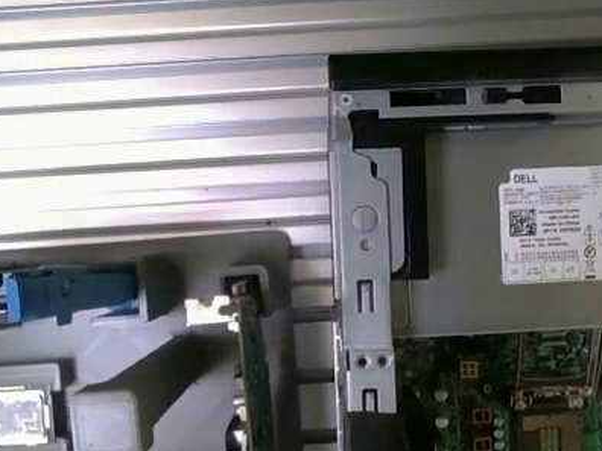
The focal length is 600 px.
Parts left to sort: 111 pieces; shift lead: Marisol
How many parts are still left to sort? There are 111 pieces left to sort.
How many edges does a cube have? Twelve edges
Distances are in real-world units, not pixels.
How far apart, point to point, are the point at (90, 22) and the point at (242, 263)? Tell me briefly. About 7.0 in.
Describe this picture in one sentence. An open computer chassis with a metal frame and circuit board sits beside a grey moulded tray of parts on a ridged metal surface.
Out of the point at pixel (134, 337) and the point at pixel (250, 371), which is closer in? Answer in a sentence. The point at pixel (250, 371) is closest.
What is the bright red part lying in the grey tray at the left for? The brightly coloured part at the left of the tray is blue, not red, and its purpose isn't clear from the photo.
Camera-to-point at (90, 22) range? Tell me briefly. Roughly 15.2 in from the viewpoint.
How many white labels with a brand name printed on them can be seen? There is one white label with a brand name.
